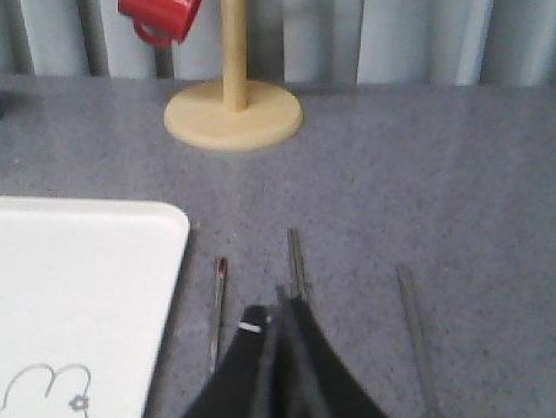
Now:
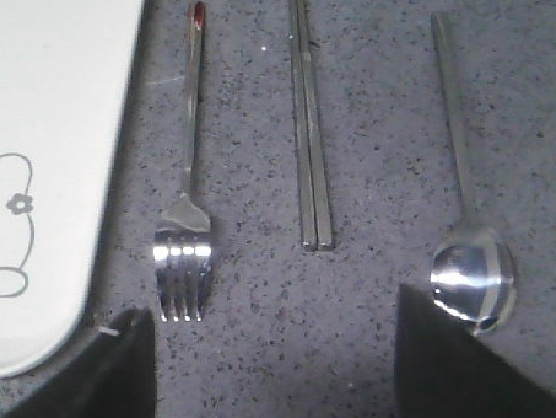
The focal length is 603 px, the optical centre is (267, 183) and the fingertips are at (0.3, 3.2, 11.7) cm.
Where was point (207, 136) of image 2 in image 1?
[225, 351]
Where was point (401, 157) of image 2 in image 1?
[378, 368]
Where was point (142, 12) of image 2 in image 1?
[181, 264]
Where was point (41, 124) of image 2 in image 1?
[99, 343]
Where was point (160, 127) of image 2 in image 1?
[190, 345]
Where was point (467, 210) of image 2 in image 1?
[432, 409]
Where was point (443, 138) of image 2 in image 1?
[410, 354]
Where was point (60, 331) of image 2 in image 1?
out of view
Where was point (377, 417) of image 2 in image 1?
out of view
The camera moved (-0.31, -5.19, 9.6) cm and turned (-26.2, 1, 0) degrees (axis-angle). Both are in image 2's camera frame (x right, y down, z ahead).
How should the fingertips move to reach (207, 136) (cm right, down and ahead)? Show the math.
Match in image 1: (225, 351)
Lens distortion: small
Without the rotation = (225, 351) rotated by (26.2, -1, 0) degrees = (215, 70)
Shift in y = 70 - 136 = -66 px
Pixels from centre = 70 - 183 = -113 px
Depth = (focal length × move down - pixels from centre × move ahead) / shift = (603 × (-5.19) - (-113) × 9.6) / (-66) = (-3129.57 - (-1084.8)) / (-66) = -2044.77 / (-66) = 31.0 cm
Right of the camera = (x - centre x) × depth / focal length = (207 - 267) × 31.0 / 603 = -3.1 cm
Down from the camera = (y - centre y) × depth / focal length = (136 - 183) × 31.0 / 603 = -2.4 cm
Offset = (right, down, depth) - fingertips = (-3.1, -2.4, 31.0) - (0.3, 3.2, 11.7) = (-3.4, -5.6, 19.3) cm
If I closed now, would that point be between the fingertips? no
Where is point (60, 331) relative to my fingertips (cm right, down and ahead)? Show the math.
Match in image 1: out of view, so can't triangulate
Depth by eye ≈ 24.3 cm
Right of the camera = (x - centre x) × depth / focal length = (60 - 267) × 24.3 / 603 = -8.3 cm
Down from the camera = (y - centre y) × depth / focal length = (331 - 183) × 24.3 / 603 = 6.0 cm
Offset = (right, down, depth) - fingertips = (-8.3, 6.0, 24.3) - (0.3, 3.2, 11.7) = (-8.6, 2.8, 12.6) cm
If I closed now, would that point be between the fingertips? no
